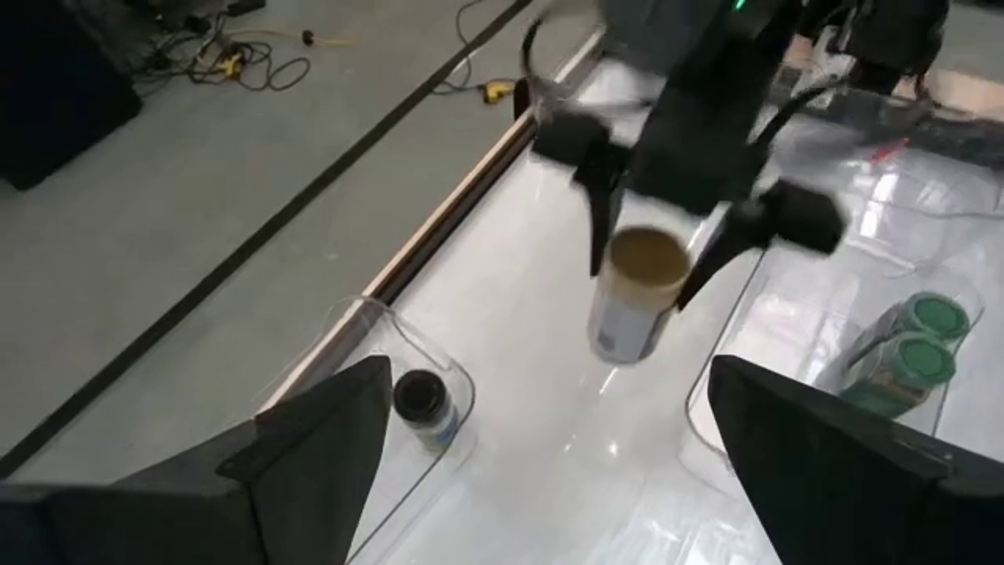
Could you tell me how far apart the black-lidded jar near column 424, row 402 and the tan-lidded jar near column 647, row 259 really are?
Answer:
Approximately 20.5 centimeters.
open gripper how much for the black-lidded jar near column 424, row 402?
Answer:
That'd be about 4.1 centimeters.
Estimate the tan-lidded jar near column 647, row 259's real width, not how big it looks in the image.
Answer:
It measures about 5.1 centimeters.
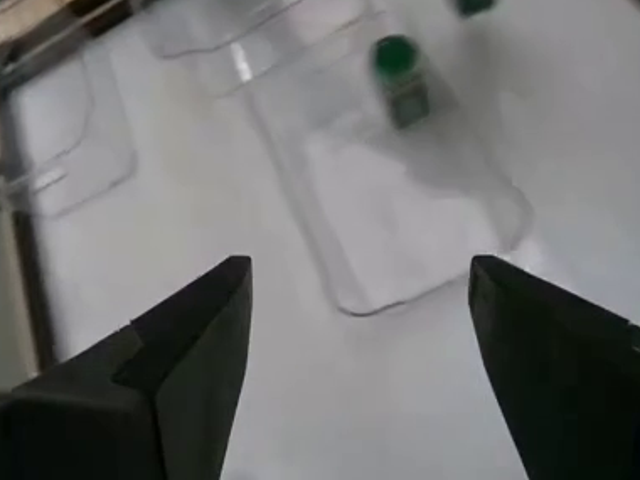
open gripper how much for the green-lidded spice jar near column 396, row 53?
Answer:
That'd be about 4.5 centimeters.
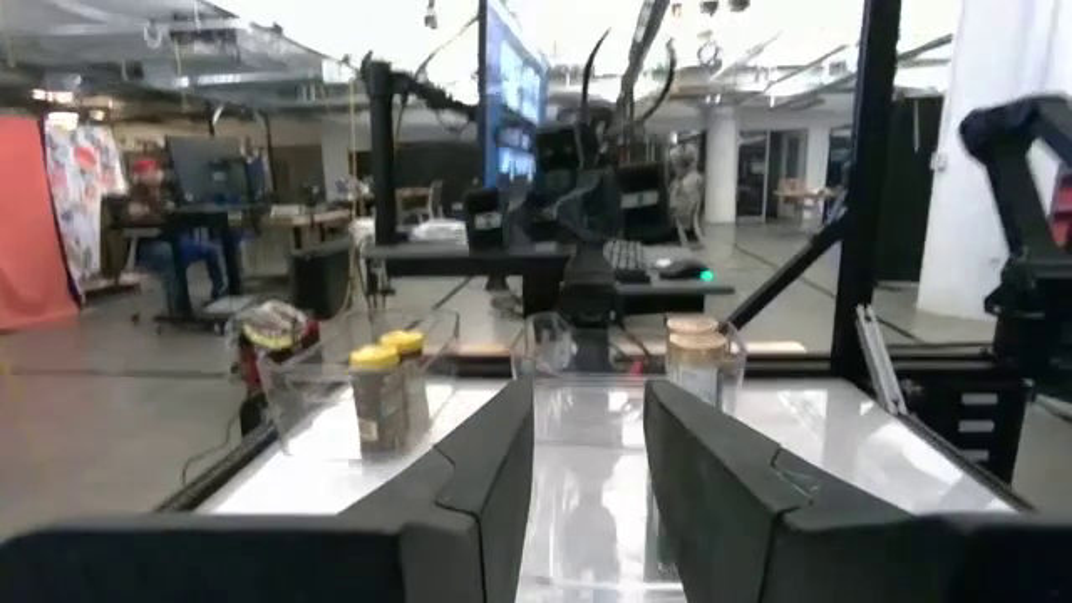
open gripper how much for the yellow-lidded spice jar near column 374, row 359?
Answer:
That'd be about 5.0 centimeters.
